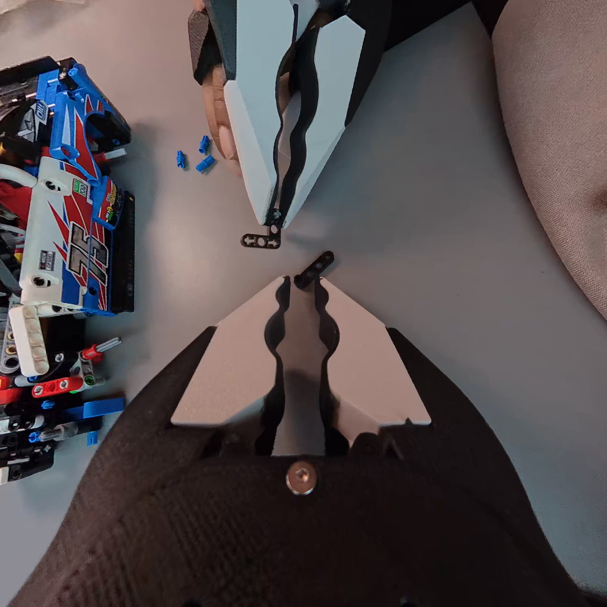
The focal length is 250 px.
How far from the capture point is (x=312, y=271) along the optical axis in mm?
162

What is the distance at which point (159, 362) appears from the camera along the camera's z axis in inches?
6.53

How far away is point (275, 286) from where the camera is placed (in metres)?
0.120

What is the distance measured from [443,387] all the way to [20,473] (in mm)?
211

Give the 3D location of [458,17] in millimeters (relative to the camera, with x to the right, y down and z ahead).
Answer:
(120, -222, 198)

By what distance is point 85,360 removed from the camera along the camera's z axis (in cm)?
15.6

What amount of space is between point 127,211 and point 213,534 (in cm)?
22.0

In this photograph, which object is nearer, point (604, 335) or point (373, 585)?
point (373, 585)

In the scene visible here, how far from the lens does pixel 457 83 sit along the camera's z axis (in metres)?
0.184

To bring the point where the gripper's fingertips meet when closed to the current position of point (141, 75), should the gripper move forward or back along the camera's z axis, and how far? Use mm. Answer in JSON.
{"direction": "forward", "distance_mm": 85}

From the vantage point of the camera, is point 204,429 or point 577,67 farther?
point 577,67

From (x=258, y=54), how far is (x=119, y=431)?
5.83 inches

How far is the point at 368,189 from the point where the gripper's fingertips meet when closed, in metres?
0.080

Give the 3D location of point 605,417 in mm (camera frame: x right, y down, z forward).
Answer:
(147, 56, 124)

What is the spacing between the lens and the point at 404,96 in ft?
0.616

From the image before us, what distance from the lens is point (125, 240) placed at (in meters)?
0.188

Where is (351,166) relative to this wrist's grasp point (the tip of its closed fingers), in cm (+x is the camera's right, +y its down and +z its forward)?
(3.4, -8.3, 2.8)

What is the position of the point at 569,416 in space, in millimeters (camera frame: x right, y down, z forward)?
(132, 56, 126)

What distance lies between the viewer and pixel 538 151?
143 mm

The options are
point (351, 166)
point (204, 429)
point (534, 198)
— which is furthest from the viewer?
point (351, 166)

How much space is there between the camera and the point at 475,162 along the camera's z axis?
0.167 metres

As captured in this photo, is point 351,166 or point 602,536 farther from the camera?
point 351,166

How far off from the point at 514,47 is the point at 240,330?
9.02 inches

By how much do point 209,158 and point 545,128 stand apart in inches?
8.39

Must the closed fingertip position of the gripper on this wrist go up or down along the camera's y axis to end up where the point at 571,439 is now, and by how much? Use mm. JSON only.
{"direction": "down", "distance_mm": 81}

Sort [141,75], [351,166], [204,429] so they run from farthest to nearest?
[141,75] → [351,166] → [204,429]

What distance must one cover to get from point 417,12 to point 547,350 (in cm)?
25.2
